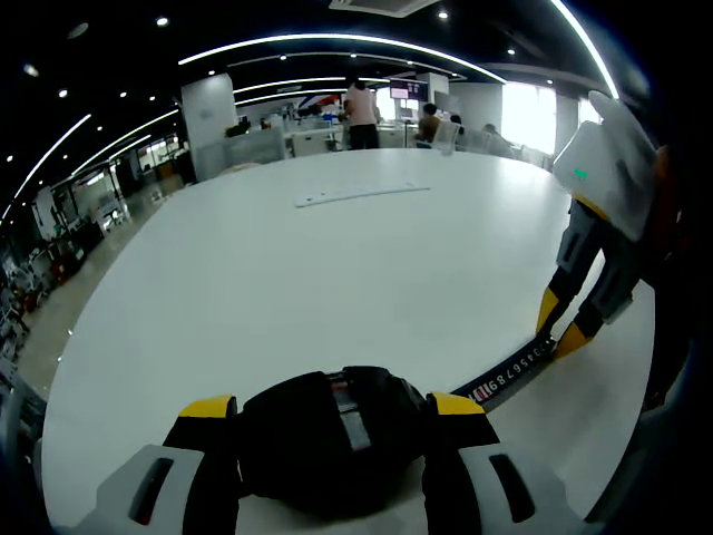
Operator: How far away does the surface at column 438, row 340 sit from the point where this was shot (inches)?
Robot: about 7.1 in
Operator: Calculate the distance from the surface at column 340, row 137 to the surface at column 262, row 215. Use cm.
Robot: about 307.8 cm
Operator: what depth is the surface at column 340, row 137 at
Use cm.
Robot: about 283.9 cm
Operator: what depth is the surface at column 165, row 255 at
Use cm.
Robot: about 33.0 cm
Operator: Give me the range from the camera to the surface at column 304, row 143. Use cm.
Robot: about 256.4 cm
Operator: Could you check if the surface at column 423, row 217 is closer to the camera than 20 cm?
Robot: no
